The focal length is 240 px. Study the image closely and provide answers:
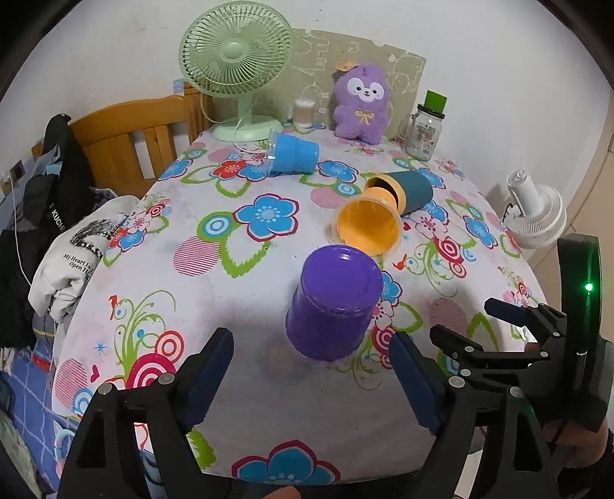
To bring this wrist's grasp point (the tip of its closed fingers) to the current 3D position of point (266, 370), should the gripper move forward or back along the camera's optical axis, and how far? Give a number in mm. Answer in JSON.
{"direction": "forward", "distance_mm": 47}

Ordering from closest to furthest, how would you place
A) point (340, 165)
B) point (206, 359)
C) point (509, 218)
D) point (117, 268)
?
point (206, 359)
point (117, 268)
point (340, 165)
point (509, 218)

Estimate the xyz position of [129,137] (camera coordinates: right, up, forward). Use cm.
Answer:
(-58.0, 42.1, 50.4)

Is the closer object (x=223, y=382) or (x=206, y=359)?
(x=206, y=359)

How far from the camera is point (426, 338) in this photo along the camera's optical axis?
208 mm

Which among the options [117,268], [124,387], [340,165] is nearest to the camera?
[124,387]

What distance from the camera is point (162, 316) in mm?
192

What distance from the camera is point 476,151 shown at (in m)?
0.59

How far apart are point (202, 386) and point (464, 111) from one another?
2.792 feet

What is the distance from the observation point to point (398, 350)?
0.333 ft

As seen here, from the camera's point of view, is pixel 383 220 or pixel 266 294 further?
pixel 383 220

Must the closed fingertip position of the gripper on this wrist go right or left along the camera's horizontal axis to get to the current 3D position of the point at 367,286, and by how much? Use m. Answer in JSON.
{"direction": "right", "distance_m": 0.036}

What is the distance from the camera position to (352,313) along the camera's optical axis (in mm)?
135

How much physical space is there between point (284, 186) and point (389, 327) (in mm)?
252

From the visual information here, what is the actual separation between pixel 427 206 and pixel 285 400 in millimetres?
363

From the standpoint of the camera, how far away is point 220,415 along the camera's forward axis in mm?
147

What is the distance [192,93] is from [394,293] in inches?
25.80

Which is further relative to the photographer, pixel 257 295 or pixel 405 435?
pixel 257 295

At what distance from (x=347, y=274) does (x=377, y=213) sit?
0.441 feet

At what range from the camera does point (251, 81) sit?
337 millimetres

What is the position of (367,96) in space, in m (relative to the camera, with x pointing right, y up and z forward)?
(0.138, 0.405, 0.437)

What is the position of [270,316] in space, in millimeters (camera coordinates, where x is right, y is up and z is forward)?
(-35, -44, 210)

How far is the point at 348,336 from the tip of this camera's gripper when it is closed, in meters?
0.04

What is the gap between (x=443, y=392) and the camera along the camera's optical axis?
67mm

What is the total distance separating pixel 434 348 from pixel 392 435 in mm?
97

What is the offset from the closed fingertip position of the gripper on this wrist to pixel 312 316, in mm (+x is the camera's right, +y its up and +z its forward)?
(3, 4, 15)

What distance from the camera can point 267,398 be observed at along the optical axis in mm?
163
